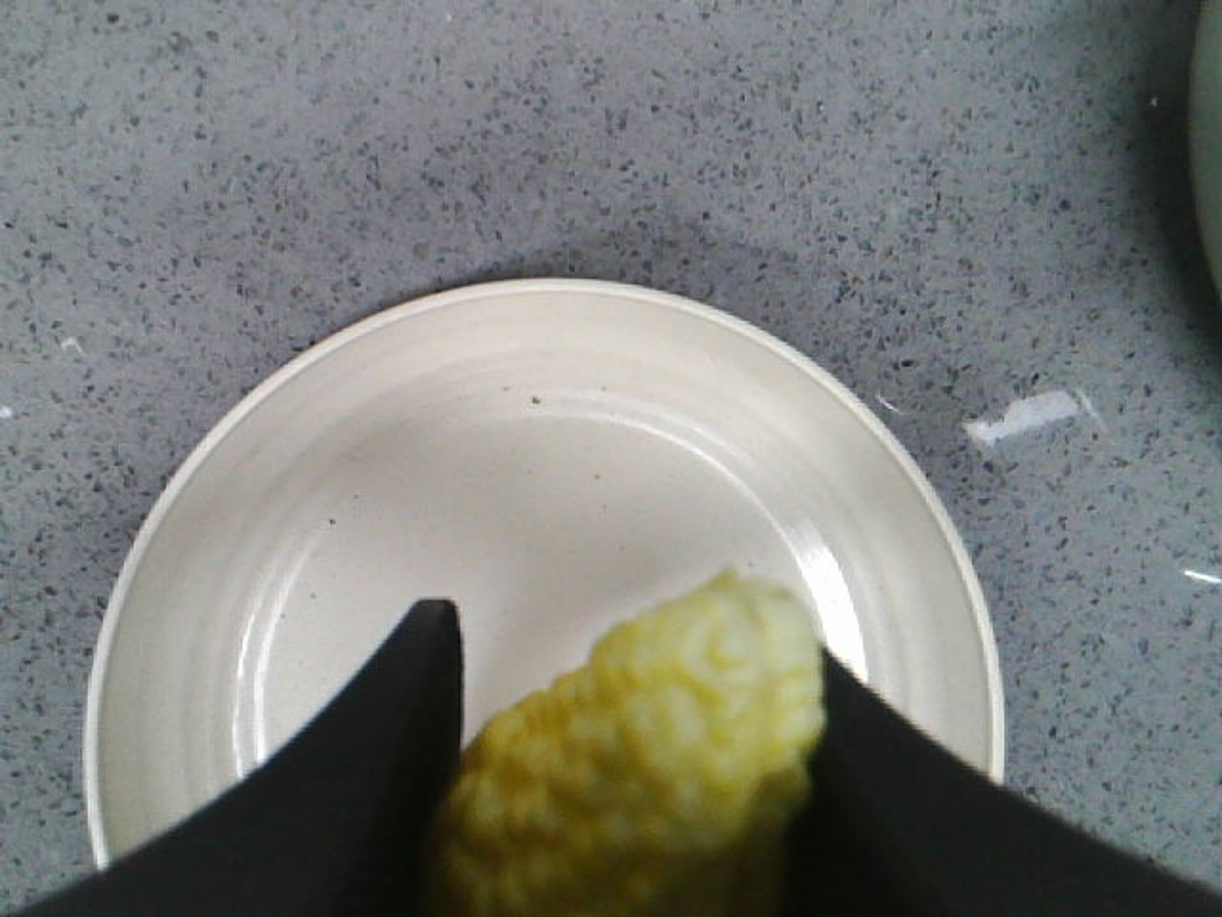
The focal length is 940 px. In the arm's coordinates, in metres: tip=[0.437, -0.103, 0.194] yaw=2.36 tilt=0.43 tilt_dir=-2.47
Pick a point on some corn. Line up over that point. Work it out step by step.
Corn: pixel (638, 791)
Going straight down, the gripper lands at: (589, 655)
Error right in the picture ≈ 0.002 m
Error up in the picture ≈ -0.005 m
Picture right, in the arm's axes = (cos(yaw), sin(yaw)) = (cos(2.36), sin(2.36)) = (-0.710, 0.704)
Picture up, in the arm's axes = (-sin(yaw), cos(yaw)) = (-0.704, -0.710)
Move = error right * picture right + error up * picture up = 0.002 * (-0.710, 0.704) + (-0.005) * (-0.704, -0.710) = (0.002, 0.005) m
Goal = tip + move = (0.437, -0.103) + (0.002, 0.005) = (0.439, -0.098) m
Length of the move = sqrt(0.002^2 + 0.005^2) = 0.005 m
Already lined up (within 0.02 m)? 0.005 < 0.02, so yes
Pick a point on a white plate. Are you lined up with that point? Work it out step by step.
White plate: pixel (548, 453)
Going straight down, the gripper lands at: (589, 655)
Error right in the picture ≈ -0.002 m
Error up in the picture ≈ 0.026 m
Picture right, in the arm's axes = (cos(yaw), sin(yaw)) = (cos(2.36), sin(2.36)) = (-0.710, 0.704)
Picture up, in the arm's axes = (-sin(yaw), cos(yaw)) = (-0.704, -0.710)
Move = error right * picture right + error up * picture up = -0.002 * (-0.710, 0.704) + 0.026 * (-0.704, -0.710) = (-0.017, -0.020) m
Goal = tip + move = (0.437, -0.103) + (-0.017, -0.020) = (0.420, -0.123) m
Length of the move = sqrt((-0.017)^2 + (-0.020)^2) = 0.026 m
Lined up (within 0.02 m)? 0.026 >= 0.02, so no
